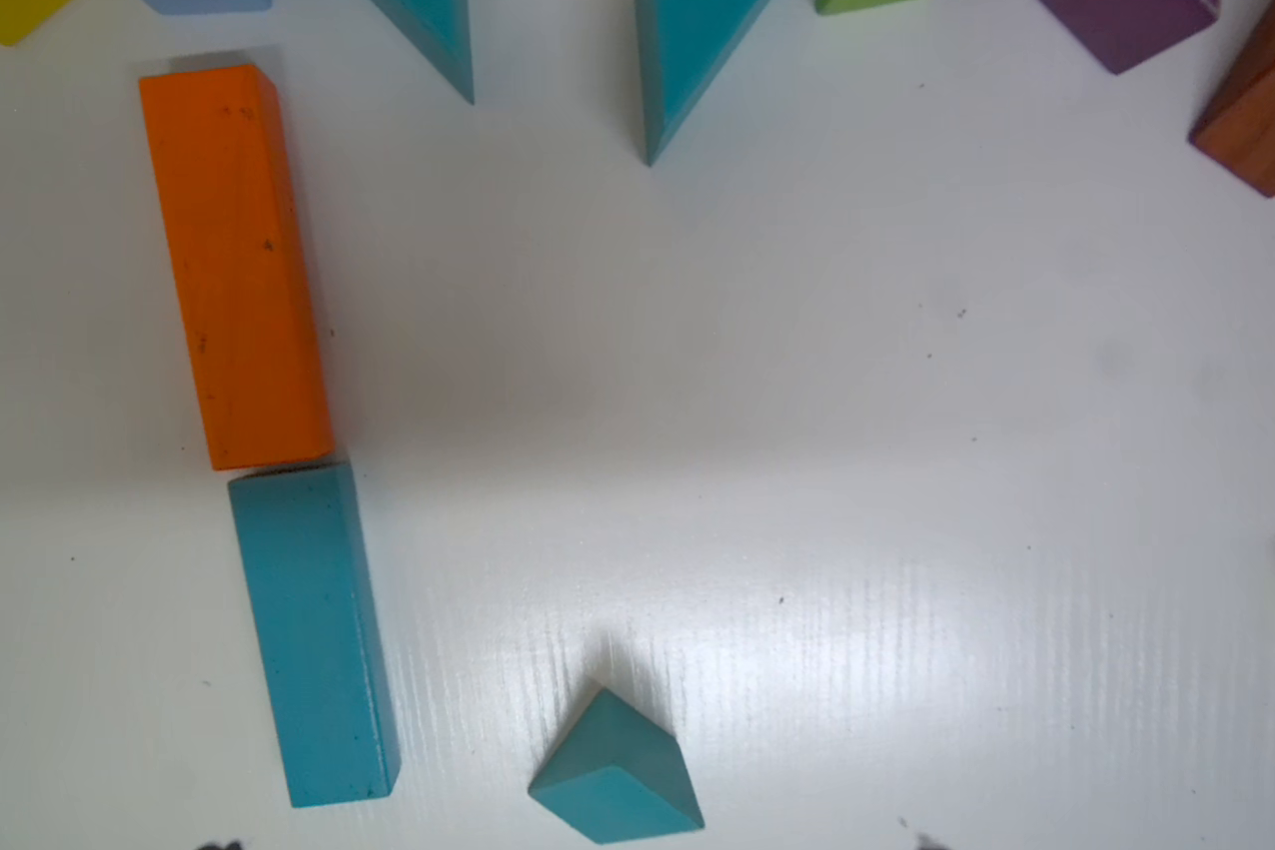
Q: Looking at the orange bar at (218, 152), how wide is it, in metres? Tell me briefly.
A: For the orange bar at (218, 152), the width is 0.031 metres.
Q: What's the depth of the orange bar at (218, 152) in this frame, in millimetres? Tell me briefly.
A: The orange bar at (218, 152) sits 162 millimetres from the camera.
